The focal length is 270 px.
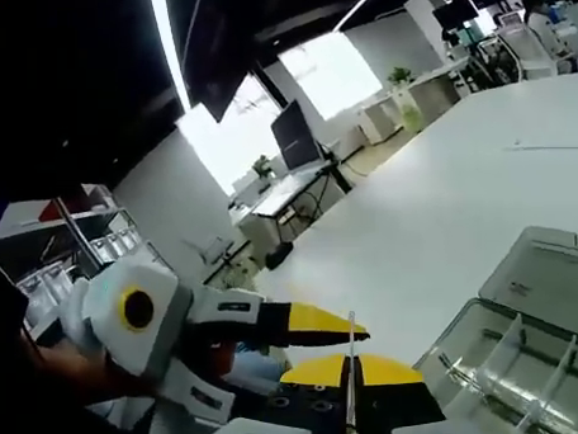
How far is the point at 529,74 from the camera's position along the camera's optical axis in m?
1.237

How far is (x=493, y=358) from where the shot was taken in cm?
13.0

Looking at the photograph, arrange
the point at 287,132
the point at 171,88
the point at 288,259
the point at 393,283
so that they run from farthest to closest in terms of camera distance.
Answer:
the point at 171,88 > the point at 287,132 > the point at 288,259 > the point at 393,283

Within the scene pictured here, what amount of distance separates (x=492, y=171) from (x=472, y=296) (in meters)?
0.292

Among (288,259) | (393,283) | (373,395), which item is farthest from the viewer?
(288,259)

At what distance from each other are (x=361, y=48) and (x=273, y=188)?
13.984 ft

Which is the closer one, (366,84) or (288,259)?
(288,259)

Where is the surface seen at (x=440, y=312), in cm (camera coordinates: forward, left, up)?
(25.4, -17.0, -11.0)

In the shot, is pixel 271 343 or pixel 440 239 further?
pixel 440 239

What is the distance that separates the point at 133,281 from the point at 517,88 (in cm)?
118.1

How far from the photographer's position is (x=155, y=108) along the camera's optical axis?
12.413 ft

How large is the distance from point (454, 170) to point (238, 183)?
2.597m

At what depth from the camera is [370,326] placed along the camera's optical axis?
31.7cm

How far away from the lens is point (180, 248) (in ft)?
14.774

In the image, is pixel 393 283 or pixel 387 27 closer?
pixel 393 283

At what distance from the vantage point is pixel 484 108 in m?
0.680

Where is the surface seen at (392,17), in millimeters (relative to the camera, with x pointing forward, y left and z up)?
(4756, -2158, 4912)

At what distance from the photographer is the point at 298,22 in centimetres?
391.5

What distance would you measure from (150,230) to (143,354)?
4915 mm

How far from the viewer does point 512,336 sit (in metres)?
0.135

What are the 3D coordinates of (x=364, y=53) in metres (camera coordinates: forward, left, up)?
(4.812, -1.433, 3.549)

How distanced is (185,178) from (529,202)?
4789mm

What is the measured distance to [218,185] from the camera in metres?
4.570
